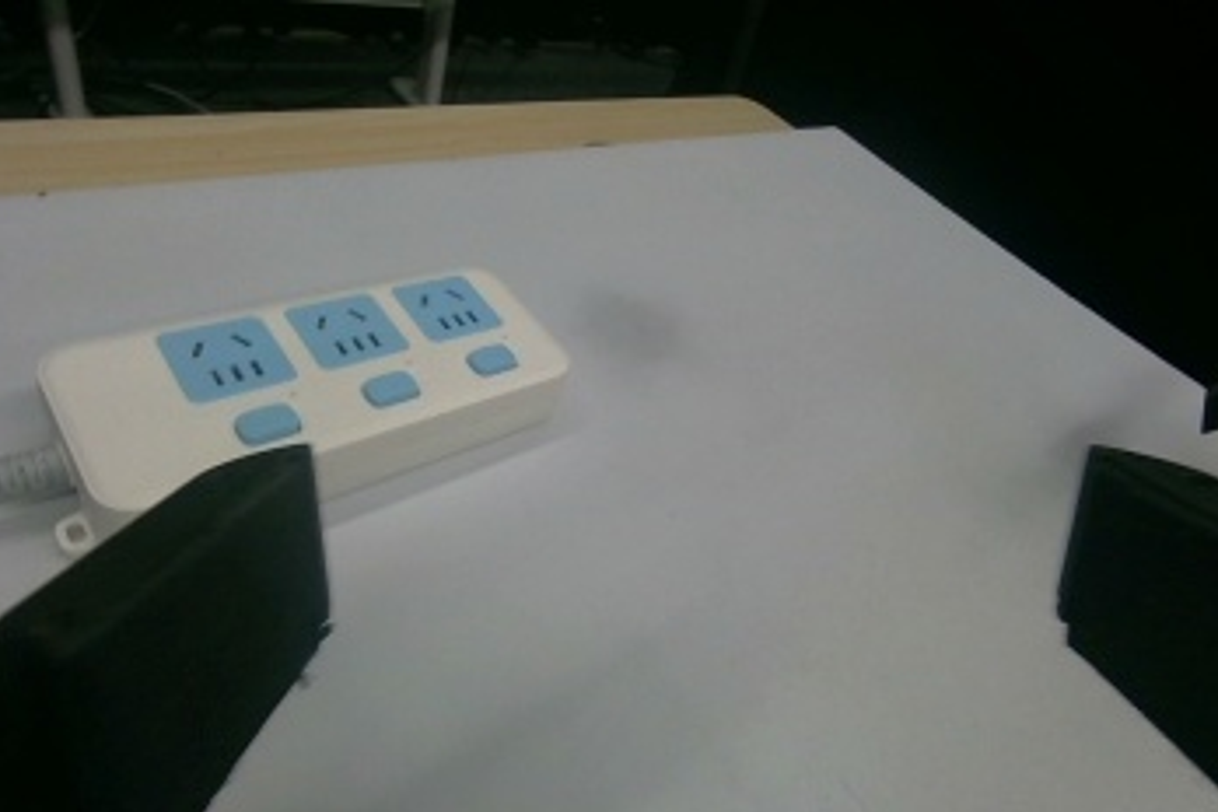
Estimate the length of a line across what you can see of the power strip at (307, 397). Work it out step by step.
Real size ~ 16.1 cm
Edges: (73, 450), (551, 343)
Size in pixels = sqrt((551 - 73)**2 + (450 - 343)**2) = 490 px
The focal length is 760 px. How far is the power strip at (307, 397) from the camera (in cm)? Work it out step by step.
Depth = focal length * real size / size in pixels = 760 * 16.1 / 490 = 25.0 cm
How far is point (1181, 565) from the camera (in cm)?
7.1
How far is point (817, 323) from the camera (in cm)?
43.8
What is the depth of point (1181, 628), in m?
0.071
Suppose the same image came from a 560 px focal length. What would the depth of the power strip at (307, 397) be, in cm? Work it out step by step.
Depth = focal length * real size / size in pixels = 560 * 16.1 / 490 = 18.4 cm
